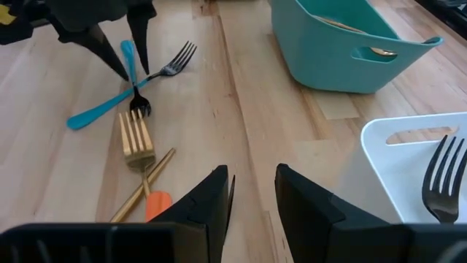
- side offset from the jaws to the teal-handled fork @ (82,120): Left by 16.7 centimetres
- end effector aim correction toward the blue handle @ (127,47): Left by 15.4 centimetres, then up by 5.0 centimetres
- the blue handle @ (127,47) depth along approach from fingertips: 24.8 centimetres
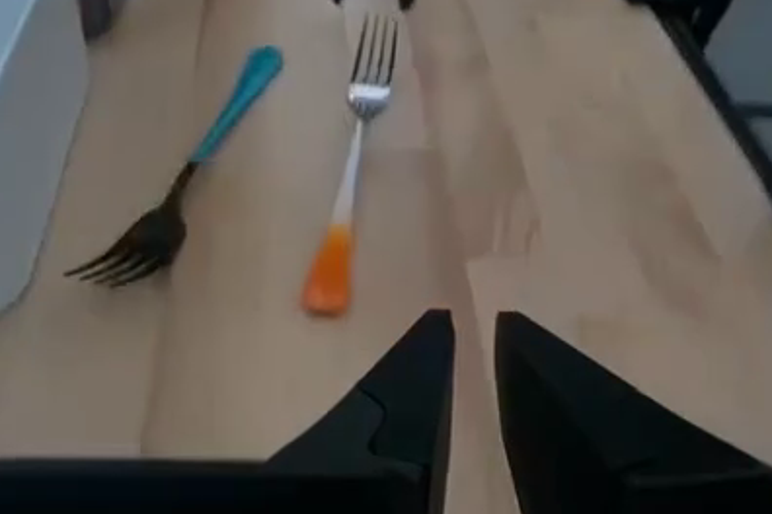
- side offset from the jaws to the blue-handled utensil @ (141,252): Left by 13.9 centimetres
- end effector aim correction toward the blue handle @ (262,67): Left by 11.0 centimetres, then up by 2.3 centimetres
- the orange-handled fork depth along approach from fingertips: 16.5 centimetres
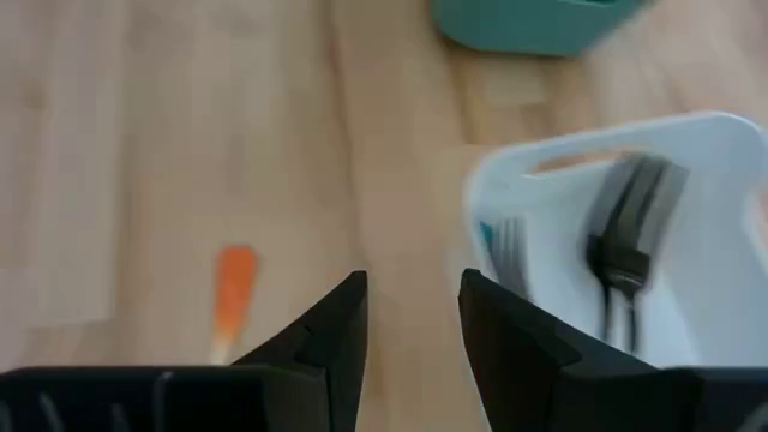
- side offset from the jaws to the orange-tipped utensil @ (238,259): Left by 8.9 centimetres
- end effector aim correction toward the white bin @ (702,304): Right by 16.7 centimetres, then down by 6.4 centimetres
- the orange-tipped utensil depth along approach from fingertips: 9.6 centimetres
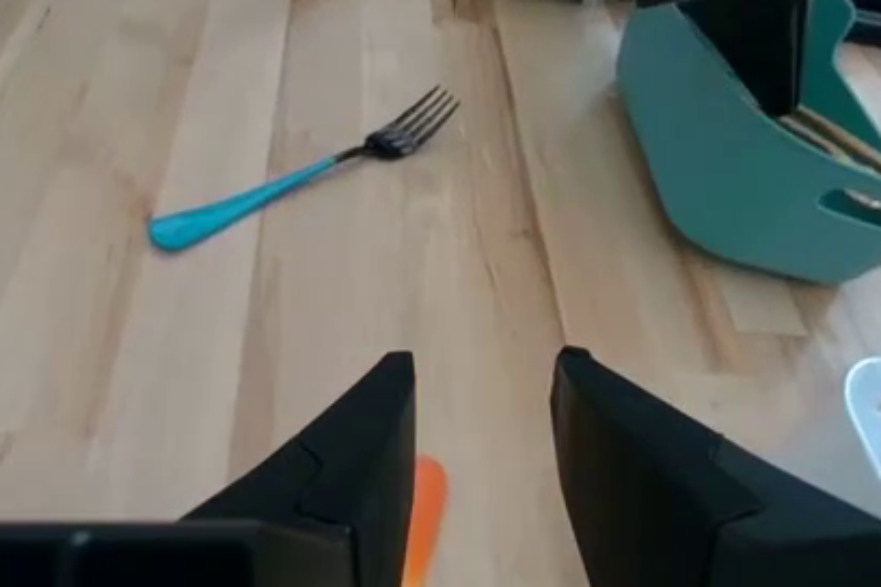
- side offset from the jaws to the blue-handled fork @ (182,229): Left by 11.6 centimetres
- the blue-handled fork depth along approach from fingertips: 19.2 centimetres
